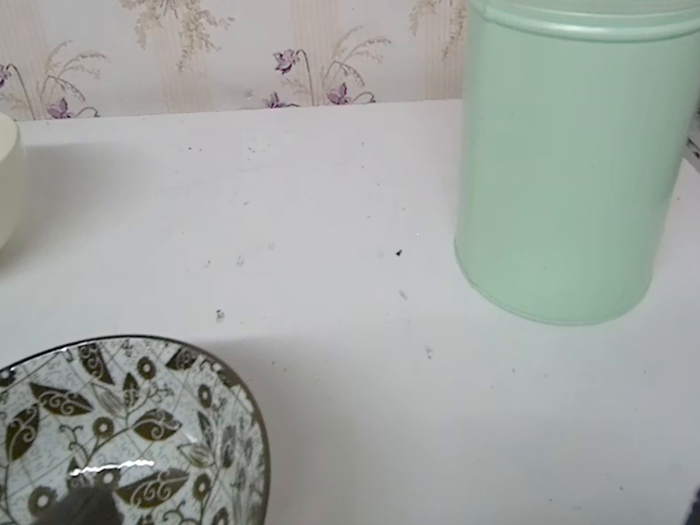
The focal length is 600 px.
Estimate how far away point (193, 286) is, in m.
0.311
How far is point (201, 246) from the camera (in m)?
0.338
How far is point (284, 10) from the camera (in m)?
0.475
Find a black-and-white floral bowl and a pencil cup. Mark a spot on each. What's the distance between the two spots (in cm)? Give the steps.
Black-and-white floral bowl: pixel (132, 413), depth ≈ 21.5 cm
Pencil cup: pixel (587, 48), depth ≈ 21.8 cm
Offset across the image ≈ 20.6 cm
Depth offset = 21.8 − 21.5 = 0.3 cm
Total distance = √(offset across the image² + depth offset²) = √(20.6² + 0.3²) = 20.6 cm
